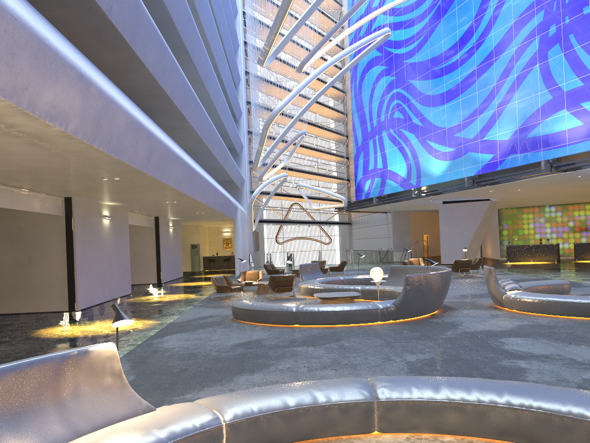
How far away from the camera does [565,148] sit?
71.5 feet

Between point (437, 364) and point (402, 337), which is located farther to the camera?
point (402, 337)

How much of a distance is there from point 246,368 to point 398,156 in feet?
97.3

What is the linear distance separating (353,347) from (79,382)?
5.21 m

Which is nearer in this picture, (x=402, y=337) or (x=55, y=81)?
(x=55, y=81)

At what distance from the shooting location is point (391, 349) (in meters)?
8.09

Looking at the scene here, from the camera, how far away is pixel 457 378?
4763 mm

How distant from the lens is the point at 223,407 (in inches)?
167

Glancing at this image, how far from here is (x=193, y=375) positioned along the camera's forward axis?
7002 millimetres

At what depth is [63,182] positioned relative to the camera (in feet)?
40.4

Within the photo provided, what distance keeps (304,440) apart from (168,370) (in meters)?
3.40

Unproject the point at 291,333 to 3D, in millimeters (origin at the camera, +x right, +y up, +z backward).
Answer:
(-62, -1839, -9925)

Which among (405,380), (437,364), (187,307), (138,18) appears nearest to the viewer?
(405,380)

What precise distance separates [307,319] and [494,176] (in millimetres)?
16658

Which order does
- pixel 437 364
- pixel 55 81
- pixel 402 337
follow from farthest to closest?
pixel 402 337 > pixel 437 364 > pixel 55 81

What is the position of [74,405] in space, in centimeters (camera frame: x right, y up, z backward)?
(-166, -126, -385)

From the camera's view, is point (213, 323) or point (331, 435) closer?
point (331, 435)

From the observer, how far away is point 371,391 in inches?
180

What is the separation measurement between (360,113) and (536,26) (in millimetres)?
17995

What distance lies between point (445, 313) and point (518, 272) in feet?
44.9

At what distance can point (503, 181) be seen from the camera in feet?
79.8

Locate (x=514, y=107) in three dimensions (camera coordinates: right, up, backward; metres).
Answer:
(10.53, 6.33, -24.52)

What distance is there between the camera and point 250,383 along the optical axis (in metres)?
6.44
